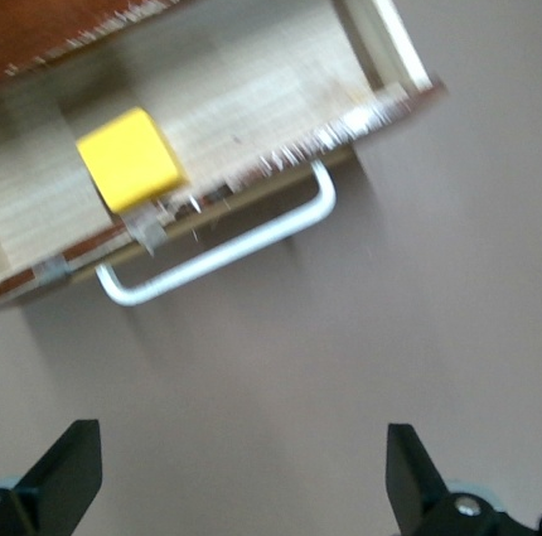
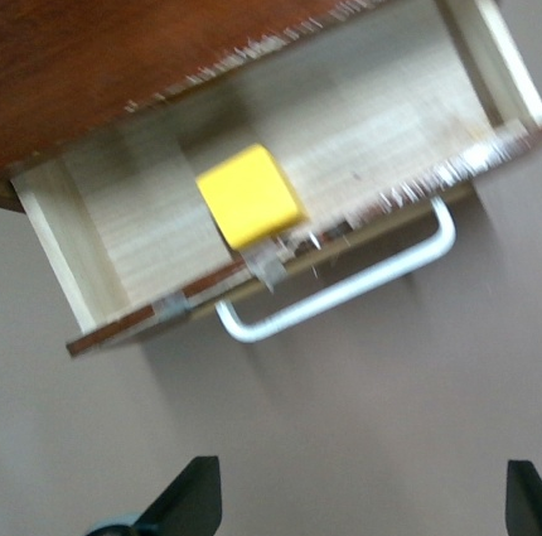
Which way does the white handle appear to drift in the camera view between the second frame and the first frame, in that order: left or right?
left
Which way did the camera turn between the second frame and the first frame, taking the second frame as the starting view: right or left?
right
